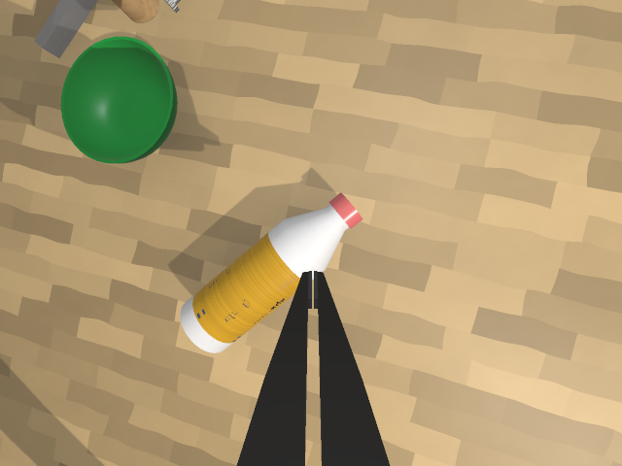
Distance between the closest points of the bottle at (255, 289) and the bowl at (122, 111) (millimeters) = 133 mm
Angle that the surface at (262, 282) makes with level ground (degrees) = 10°
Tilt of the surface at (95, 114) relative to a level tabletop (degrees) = 42°
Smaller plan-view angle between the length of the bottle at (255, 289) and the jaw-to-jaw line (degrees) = 39°
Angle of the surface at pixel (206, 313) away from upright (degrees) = 79°
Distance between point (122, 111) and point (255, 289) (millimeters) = 251 mm
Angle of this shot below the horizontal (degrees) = 82°
